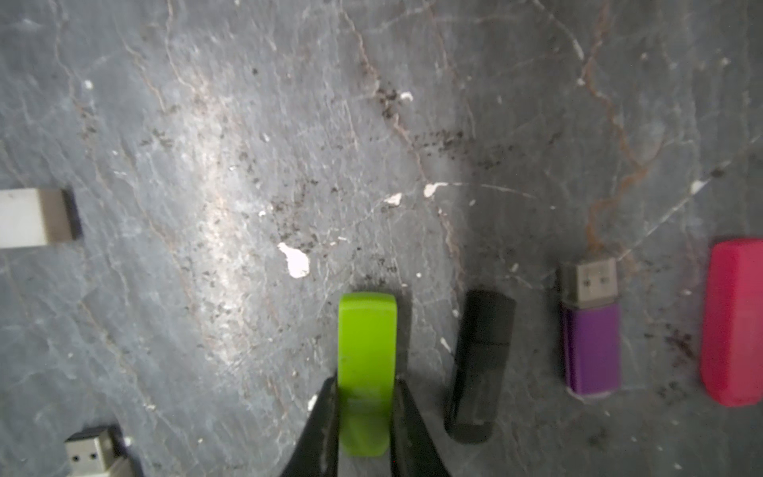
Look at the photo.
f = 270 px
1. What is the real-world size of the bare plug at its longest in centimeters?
About 4.7 centimeters.
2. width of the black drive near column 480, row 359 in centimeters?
About 1.7 centimeters.
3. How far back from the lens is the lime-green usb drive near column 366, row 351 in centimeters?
About 8.6 centimeters.
